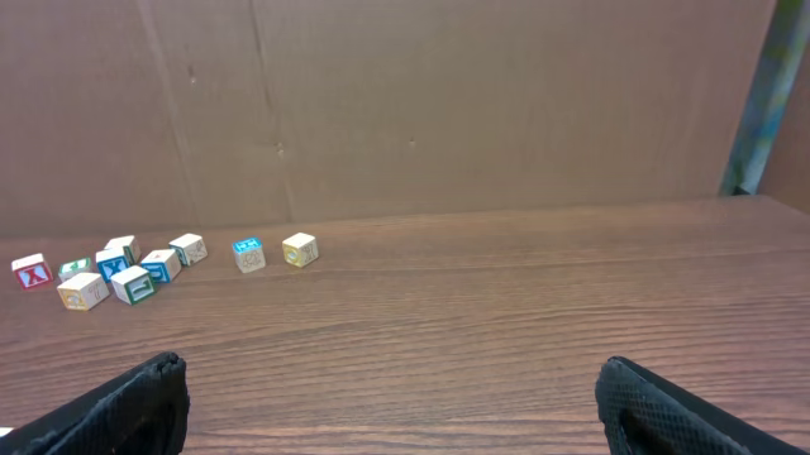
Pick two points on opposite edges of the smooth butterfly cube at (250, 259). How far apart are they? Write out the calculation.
Real span ≈ 4.1 cm
Edges: (245, 239), (253, 271)
Apparent span = √((253 − 245)² + (271 − 239)²) = 33 px
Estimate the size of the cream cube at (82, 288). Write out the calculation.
Real span ≈ 4.2 cm
Edges: (74, 275), (93, 307)
Apparent span = √((93 − 74)² + (307 − 275)²) = 37 px
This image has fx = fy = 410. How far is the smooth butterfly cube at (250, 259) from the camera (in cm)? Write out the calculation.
Depth = focal length × real span / apparent span = 410 × 4.1 / 33 = 50.9 cm
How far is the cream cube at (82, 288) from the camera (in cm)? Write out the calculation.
Depth = focal length × real span / apparent span = 410 × 4.2 / 37 = 46.5 cm
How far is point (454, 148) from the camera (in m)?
0.600
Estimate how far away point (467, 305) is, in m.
0.420
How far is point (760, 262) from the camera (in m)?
0.455
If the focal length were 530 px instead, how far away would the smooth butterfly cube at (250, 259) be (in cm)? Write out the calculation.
Depth = focal length × real span / apparent span = 530 × 4.1 / 33 = 65.8 cm
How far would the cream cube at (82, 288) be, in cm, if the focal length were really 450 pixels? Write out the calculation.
Depth = focal length × real span / apparent span = 450 × 4.2 / 37 = 51.1 cm
